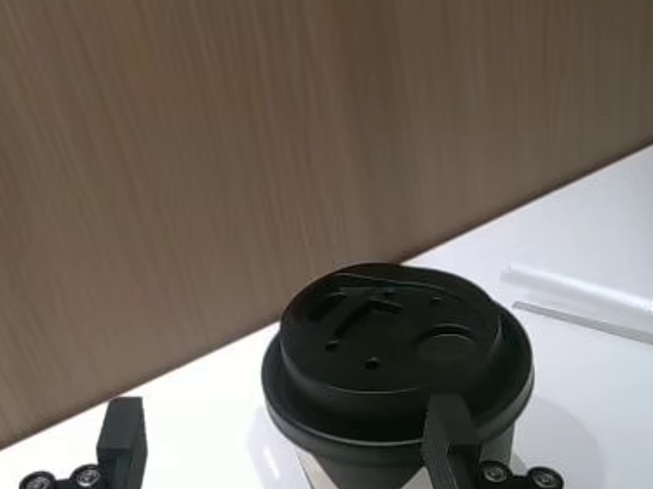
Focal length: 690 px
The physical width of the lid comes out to 80 mm.
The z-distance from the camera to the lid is 208 mm.
